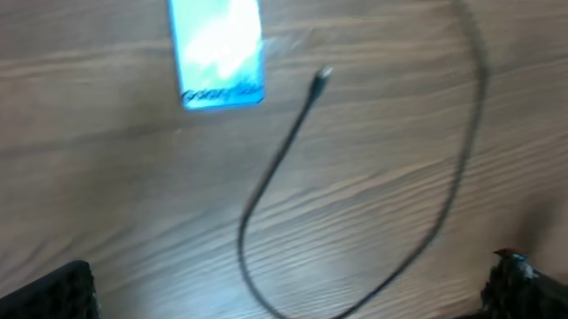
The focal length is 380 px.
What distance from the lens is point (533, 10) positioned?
40.1 cm

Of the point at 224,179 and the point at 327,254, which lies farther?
the point at 327,254

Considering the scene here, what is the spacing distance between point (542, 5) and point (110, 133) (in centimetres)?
46.0

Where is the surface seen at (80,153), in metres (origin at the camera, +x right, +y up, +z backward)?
(-0.183, 0.005, -0.340)

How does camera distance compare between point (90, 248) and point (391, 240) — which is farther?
point (391, 240)

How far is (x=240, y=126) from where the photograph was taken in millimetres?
365

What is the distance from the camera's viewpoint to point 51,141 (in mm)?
333

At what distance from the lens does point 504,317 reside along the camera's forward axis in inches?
3.48

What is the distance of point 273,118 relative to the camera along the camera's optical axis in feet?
1.213

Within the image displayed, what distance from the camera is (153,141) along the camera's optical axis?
0.352 metres

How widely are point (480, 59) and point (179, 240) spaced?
0.362 m

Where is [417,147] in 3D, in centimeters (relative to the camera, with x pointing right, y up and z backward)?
(14.3, 1.3, -41.0)

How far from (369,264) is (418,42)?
24.3 centimetres

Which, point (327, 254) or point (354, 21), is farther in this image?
point (327, 254)

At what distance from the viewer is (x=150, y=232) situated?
370 millimetres

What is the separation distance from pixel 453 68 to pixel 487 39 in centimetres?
4.9

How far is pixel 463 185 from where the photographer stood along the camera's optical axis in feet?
1.420

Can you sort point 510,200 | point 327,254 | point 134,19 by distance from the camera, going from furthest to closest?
point 510,200, point 327,254, point 134,19

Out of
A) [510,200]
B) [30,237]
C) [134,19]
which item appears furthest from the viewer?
[510,200]

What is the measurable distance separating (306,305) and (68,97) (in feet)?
1.041

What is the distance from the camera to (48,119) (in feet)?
1.078

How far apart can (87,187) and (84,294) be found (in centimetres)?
29.4

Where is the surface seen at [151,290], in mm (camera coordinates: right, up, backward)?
(-132, -130, -383)
